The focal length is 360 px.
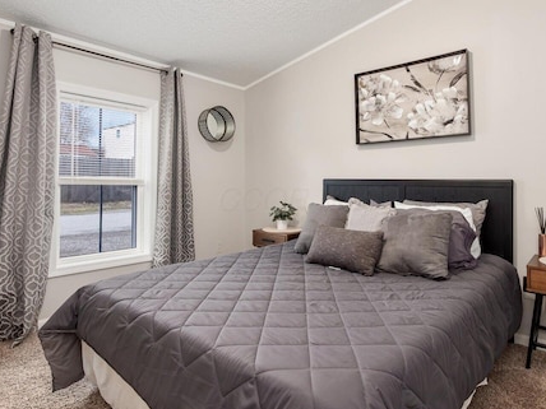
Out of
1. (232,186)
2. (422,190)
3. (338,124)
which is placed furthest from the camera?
(232,186)

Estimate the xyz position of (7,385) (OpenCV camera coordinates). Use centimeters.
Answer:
(-146, 100, 212)

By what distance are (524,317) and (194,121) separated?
11.2ft

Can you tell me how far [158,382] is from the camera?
134 centimetres

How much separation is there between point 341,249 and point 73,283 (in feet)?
7.67

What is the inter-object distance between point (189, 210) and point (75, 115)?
129 centimetres

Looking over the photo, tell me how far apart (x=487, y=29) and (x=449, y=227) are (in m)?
1.54

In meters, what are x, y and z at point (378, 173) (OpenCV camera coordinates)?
(0.94, -0.27, 3.11)

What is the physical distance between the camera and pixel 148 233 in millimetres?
3628

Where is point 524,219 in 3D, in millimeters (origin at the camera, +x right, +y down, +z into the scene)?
(1744, 105, 2342)

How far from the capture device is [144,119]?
11.8ft

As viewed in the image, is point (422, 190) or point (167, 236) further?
point (167, 236)

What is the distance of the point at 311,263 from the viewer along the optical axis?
91.9 inches

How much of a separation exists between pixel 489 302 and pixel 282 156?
2.61m

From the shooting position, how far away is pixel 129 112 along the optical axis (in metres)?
3.55

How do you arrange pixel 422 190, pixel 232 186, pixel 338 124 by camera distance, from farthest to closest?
pixel 232 186 → pixel 338 124 → pixel 422 190

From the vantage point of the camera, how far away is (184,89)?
3776 millimetres

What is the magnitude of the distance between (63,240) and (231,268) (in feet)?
5.98

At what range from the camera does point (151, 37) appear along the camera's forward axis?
10.1 ft

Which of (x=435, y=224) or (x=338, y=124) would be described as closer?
(x=435, y=224)

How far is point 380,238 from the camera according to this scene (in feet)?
7.16

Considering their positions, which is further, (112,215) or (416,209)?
(112,215)

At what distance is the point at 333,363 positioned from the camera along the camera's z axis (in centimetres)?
105
